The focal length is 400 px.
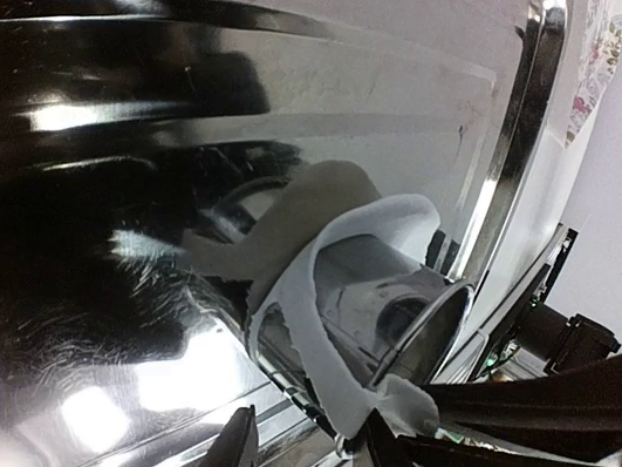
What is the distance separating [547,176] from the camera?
0.985 ft

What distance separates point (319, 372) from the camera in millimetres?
86

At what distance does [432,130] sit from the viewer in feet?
0.407

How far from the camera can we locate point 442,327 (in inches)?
4.51

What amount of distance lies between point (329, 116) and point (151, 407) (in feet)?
0.283

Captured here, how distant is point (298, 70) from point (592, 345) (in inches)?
18.62

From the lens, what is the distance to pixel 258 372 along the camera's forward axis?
0.393ft

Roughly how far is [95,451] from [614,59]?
1.611 feet

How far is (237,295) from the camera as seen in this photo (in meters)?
0.096

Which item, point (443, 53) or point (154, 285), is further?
point (443, 53)

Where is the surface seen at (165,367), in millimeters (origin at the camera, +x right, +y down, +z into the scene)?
(-35, 33, 89)

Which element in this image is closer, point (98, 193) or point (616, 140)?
point (98, 193)

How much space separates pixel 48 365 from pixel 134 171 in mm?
44

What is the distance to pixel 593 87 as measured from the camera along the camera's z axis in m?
0.281

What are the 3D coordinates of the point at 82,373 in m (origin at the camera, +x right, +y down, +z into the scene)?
(-0.049, 0.030, 0.073)

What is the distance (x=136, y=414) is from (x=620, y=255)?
64.4 centimetres

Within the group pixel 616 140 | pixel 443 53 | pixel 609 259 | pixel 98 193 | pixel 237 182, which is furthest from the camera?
pixel 609 259

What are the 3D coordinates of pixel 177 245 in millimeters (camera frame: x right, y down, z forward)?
(-27, 3, 76)

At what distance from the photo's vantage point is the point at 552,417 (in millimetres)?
81

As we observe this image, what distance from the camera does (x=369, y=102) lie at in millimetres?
95

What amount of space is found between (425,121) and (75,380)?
119mm

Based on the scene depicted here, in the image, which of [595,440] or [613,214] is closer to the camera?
[595,440]

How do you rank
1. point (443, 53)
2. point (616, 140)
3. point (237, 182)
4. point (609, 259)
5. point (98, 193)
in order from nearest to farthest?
point (98, 193) → point (237, 182) → point (443, 53) → point (616, 140) → point (609, 259)
